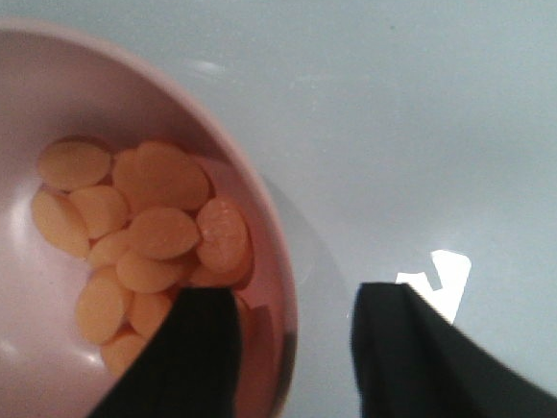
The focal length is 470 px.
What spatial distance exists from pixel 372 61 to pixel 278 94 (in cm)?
3.3

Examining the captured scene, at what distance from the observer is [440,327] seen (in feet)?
0.303

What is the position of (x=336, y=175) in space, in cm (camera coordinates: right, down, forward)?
(2.0, -1.2, 16.4)

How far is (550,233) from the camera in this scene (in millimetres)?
158

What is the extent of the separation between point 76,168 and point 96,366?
0.235 ft

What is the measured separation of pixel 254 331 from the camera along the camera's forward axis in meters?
0.151

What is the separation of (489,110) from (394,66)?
3.4cm

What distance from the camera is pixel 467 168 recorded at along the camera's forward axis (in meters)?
0.157

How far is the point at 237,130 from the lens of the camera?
0.164m

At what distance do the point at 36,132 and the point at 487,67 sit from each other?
14.4cm

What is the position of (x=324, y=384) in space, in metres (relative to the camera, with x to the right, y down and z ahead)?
(0.017, 0.066, 0.182)

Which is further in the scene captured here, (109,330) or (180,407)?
(109,330)

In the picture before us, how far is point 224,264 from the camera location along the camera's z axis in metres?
0.156

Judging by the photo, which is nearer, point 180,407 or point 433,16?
point 180,407

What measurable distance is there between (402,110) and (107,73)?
0.092 m

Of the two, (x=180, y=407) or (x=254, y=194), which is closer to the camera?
(x=180, y=407)

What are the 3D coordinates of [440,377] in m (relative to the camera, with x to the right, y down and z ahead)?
(0.029, 0.030, 0.087)

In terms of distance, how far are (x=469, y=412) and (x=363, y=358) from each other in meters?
0.028

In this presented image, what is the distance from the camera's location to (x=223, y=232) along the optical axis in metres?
0.156

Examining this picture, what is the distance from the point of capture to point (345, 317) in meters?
0.175

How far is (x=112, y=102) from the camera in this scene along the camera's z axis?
0.438 ft
